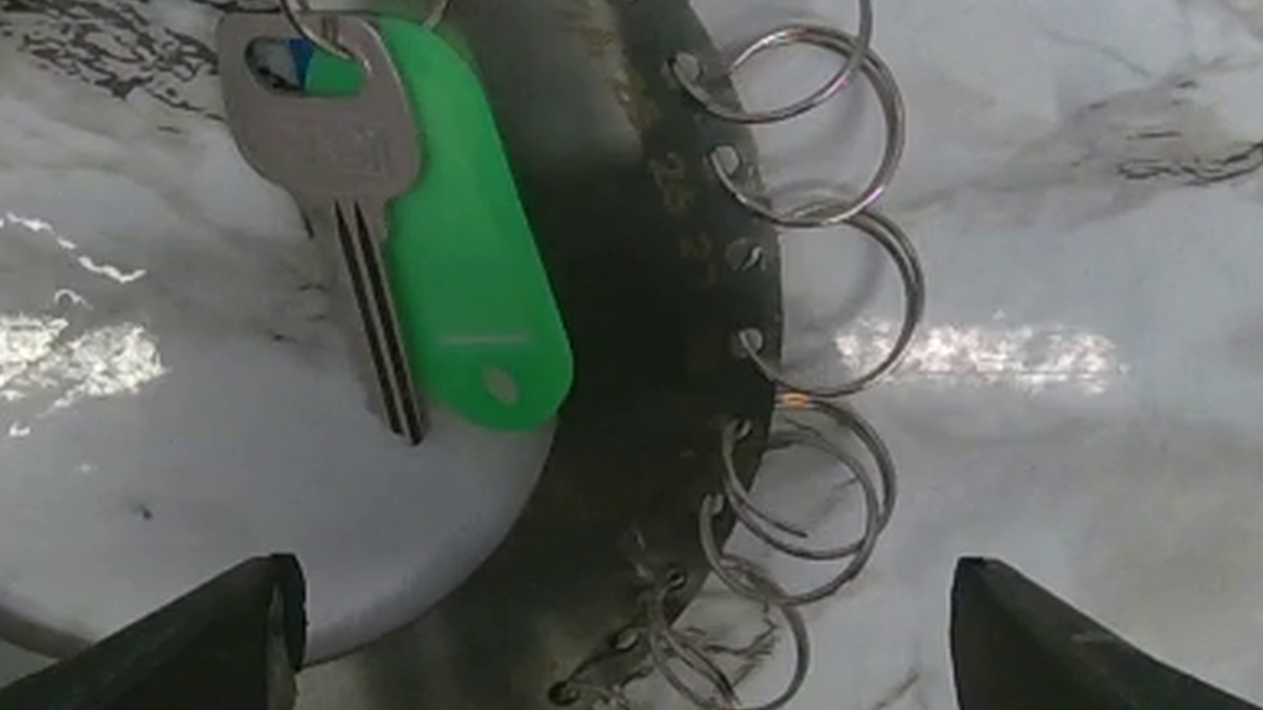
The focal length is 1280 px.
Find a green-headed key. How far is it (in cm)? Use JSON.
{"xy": [483, 324], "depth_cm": 14.4}
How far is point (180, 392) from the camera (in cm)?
15.3
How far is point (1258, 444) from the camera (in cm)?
18.2
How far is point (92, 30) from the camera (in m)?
0.136
